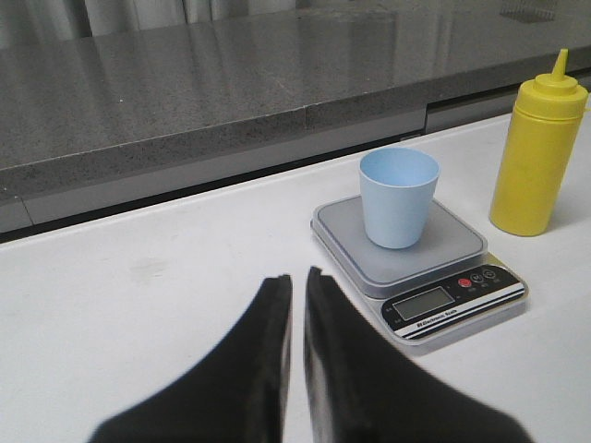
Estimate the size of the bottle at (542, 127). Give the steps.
Real size ≈ 19.9 cm
Endpoints: (509, 231), (567, 50)
Size in the image = √((567 − 509)² + (231 − 50)²) = 190 px
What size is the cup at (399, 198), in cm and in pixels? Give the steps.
Real size ≈ 10.1 cm
Endpoints: (399, 147), (399, 247)
Size in the image = 247 − 147 = 100 px
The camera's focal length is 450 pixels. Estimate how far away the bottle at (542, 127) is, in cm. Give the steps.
Depth = focal length × real size / size in the image = 450 × 19.9 / 190 = 47.1 cm
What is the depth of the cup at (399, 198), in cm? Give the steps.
Depth = focal length × real size / size in the image = 450 × 10.1 / 100 = 45.5 cm
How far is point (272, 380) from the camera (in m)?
0.076
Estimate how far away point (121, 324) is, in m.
0.443
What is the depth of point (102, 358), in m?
0.410
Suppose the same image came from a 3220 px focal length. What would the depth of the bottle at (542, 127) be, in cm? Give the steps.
Depth = focal length × real size / size in the image = 3220 × 19.9 / 190 = 337.3 cm
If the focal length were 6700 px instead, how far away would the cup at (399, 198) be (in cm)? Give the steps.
Depth = focal length × real size / size in the image = 6700 × 10.1 / 100 = 676.7 cm
